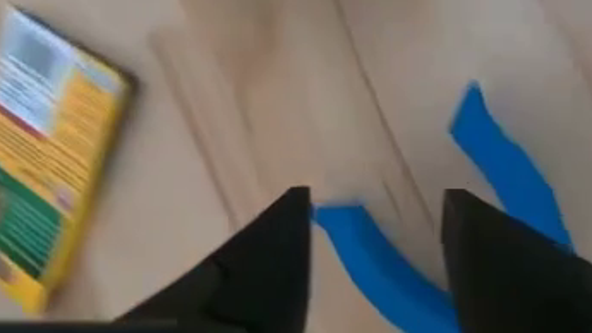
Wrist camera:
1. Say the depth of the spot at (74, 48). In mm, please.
The range from the camera to the spot at (74, 48) is 228 mm.
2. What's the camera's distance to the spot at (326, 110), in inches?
Along the camera's viewing axis, the spot at (326, 110) is 7.7 in out.
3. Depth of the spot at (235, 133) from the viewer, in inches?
The z-distance from the camera to the spot at (235, 133) is 8.3 in.
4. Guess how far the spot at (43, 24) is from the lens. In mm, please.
The spot at (43, 24) has a depth from the camera of 236 mm.
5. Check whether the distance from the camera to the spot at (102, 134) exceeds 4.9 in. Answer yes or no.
yes
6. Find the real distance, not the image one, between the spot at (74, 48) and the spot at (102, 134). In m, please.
The Euclidean distance from the spot at (74, 48) to the spot at (102, 134) measures 0.038 m.
